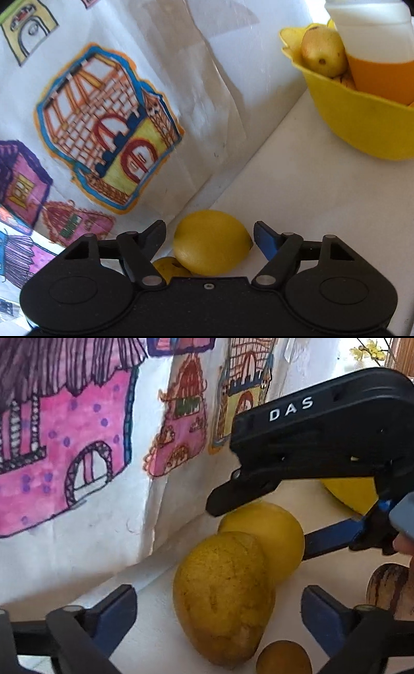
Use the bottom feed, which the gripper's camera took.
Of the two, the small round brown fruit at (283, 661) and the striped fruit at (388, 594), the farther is the striped fruit.
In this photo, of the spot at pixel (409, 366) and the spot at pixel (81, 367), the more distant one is the spot at pixel (409, 366).
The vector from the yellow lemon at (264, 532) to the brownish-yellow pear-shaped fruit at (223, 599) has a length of 2.5 in.
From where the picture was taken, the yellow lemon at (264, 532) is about 8.1 in away.
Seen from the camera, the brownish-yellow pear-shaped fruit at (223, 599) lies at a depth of 6.1 in.
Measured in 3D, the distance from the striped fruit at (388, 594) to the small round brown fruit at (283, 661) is 3.4 in.
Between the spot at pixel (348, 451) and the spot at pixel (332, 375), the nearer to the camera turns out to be the spot at pixel (348, 451).
